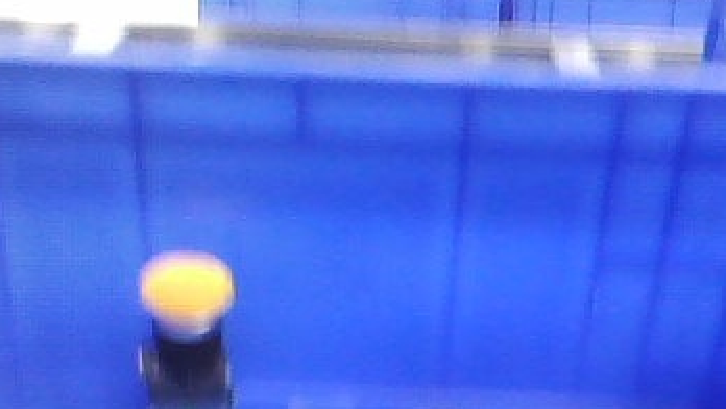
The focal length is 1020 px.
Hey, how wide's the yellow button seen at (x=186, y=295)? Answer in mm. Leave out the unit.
38
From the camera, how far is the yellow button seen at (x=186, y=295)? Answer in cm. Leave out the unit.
41.7
